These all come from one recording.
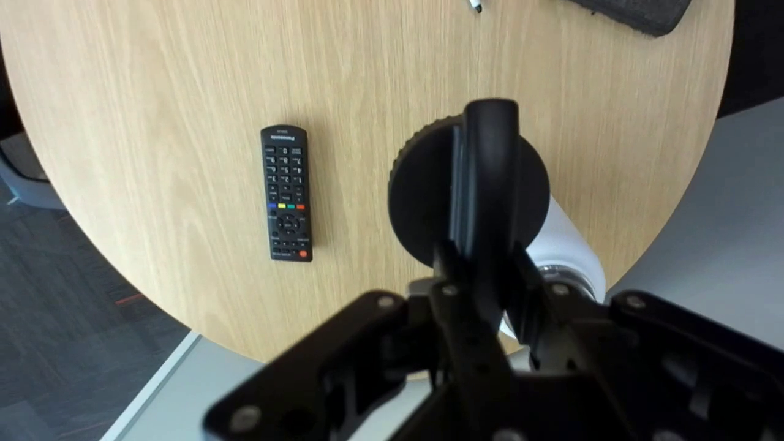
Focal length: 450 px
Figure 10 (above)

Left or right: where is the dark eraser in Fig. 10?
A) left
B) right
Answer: B
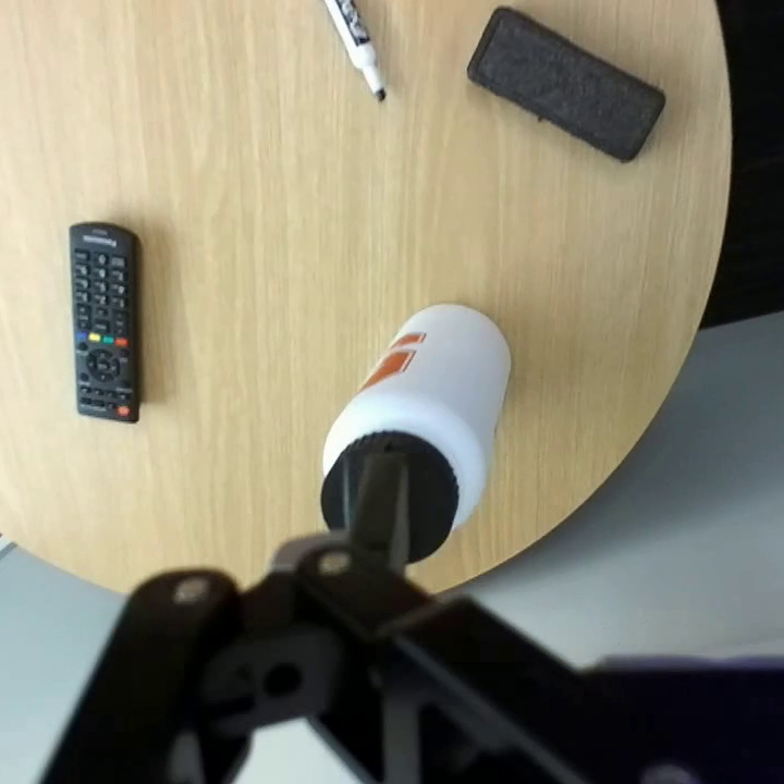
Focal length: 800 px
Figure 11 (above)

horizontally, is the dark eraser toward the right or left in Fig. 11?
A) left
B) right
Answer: B
